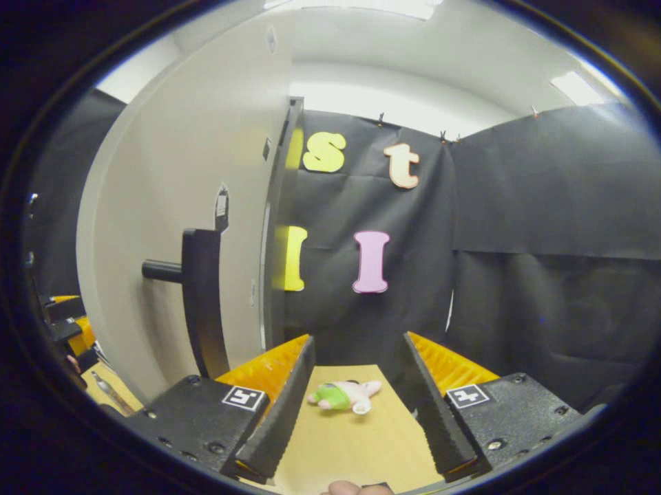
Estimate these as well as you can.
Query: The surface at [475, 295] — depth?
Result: 93.5 centimeters
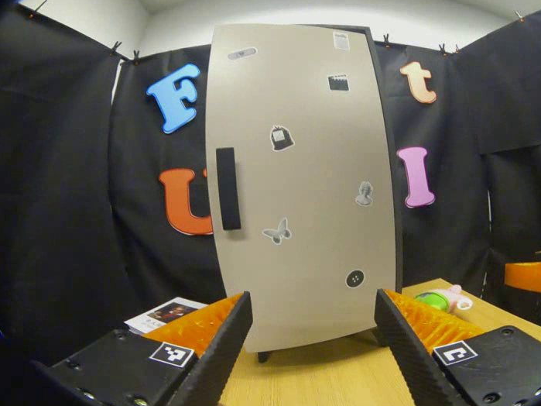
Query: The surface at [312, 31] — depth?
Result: 41.6 centimeters
